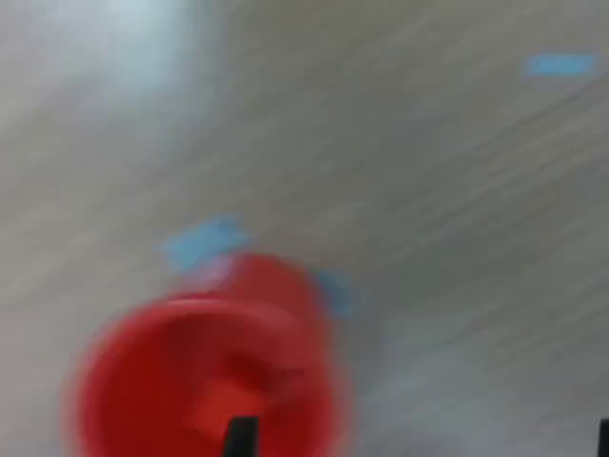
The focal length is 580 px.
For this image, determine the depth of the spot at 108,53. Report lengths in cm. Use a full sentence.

The spot at 108,53 is at a depth of 24.0 centimetres.

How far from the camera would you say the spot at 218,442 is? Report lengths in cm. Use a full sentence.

From where the picture was taken, the spot at 218,442 is about 26.1 centimetres away.

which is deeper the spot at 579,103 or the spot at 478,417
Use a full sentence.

When the spot at 579,103 and the spot at 478,417 are compared by camera distance, the farther is the spot at 478,417.

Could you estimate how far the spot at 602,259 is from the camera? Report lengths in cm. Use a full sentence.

The range from the camera to the spot at 602,259 is 25.2 centimetres.

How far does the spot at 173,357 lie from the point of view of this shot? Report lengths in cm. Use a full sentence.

In this image, the depth of the spot at 173,357 is roughly 26.5 centimetres.

